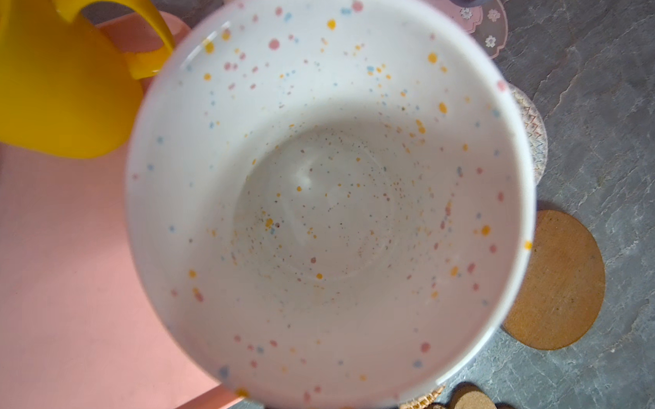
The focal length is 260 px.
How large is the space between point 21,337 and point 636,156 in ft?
1.727

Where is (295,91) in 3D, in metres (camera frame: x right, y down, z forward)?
(-0.010, -0.033, 0.081)

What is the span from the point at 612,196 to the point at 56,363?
0.474m

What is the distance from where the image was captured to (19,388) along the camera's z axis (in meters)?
0.183

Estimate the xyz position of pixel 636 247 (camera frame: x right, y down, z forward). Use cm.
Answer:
(28.9, 3.8, 24.3)

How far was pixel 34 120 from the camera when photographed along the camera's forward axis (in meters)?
0.126

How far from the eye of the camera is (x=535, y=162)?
22.7cm

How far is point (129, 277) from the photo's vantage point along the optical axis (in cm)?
19.3

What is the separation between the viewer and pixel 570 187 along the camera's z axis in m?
0.238

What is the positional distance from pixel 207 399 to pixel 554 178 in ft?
1.102

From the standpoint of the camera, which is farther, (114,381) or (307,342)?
(114,381)

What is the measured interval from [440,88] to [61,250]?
0.846 ft

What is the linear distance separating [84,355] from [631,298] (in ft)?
1.500

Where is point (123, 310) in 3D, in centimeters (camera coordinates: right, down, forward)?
(-14.8, 7.2, 19.2)

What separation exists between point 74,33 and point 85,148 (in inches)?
2.50

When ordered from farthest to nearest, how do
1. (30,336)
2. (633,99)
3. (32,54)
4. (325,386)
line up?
(633,99) → (30,336) → (32,54) → (325,386)

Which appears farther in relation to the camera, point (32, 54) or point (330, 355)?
point (32, 54)

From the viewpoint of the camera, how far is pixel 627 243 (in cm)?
24.2

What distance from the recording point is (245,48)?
6.2 cm

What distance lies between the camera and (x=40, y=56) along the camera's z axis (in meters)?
0.114

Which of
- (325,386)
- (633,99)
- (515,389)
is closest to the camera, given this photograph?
(325,386)

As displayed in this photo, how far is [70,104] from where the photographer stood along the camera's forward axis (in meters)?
0.135

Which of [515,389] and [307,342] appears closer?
[307,342]
